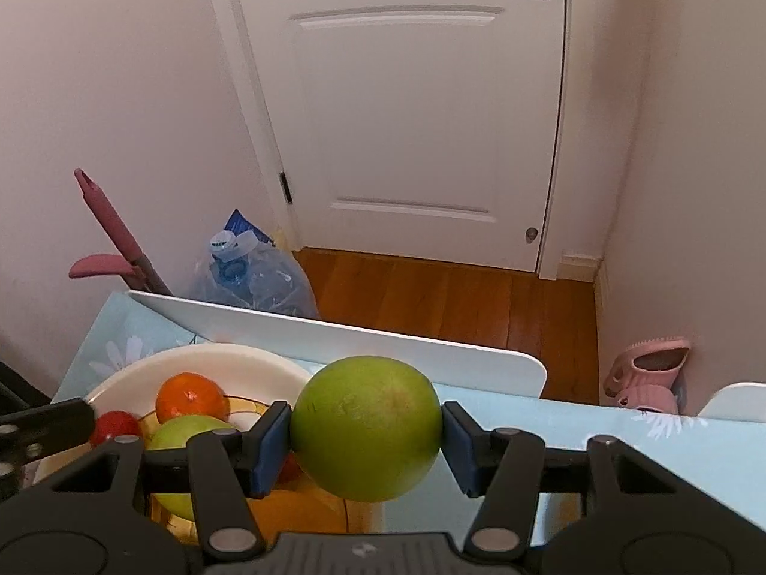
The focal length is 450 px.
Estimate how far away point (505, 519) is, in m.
0.06
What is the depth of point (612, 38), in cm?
72.4
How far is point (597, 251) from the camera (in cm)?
117.9
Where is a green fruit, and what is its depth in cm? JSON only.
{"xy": [367, 418], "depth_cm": 11.8}
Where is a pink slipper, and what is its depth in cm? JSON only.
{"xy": [654, 361], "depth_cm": 54.3}
